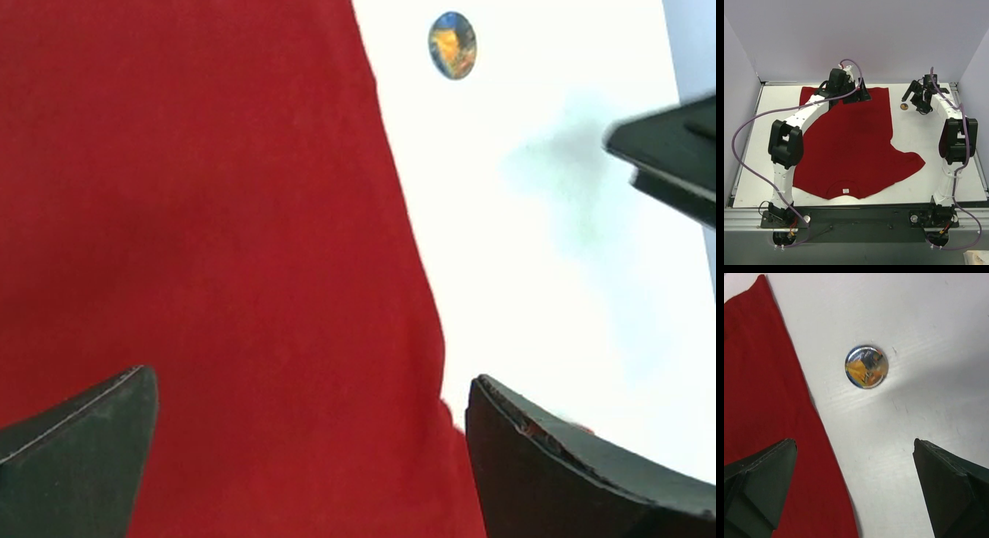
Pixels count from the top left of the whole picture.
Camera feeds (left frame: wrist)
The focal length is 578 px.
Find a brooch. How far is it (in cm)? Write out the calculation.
Location: (451, 43)
Opposite edges: (452, 12), (452, 79)
Apparent size = 79 - 12 = 67 px
Physical size ≈ 4.6 cm
Depth = focal length · physical size / apparent size = 578 · 4.6 / 67 = 39.7 cm
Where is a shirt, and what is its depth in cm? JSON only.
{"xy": [128, 224], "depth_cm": 28.1}
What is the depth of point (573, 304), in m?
0.470
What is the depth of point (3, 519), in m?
0.080
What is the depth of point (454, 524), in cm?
39.5
